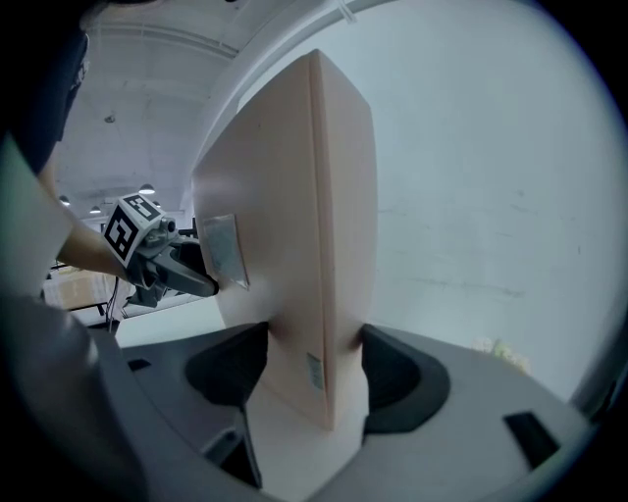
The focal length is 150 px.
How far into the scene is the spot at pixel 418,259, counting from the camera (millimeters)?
294
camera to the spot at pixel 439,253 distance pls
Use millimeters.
265
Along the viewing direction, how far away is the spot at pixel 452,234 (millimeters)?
243
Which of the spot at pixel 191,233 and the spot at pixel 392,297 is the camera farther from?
spot at pixel 191,233
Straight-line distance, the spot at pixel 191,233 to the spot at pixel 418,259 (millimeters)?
2220
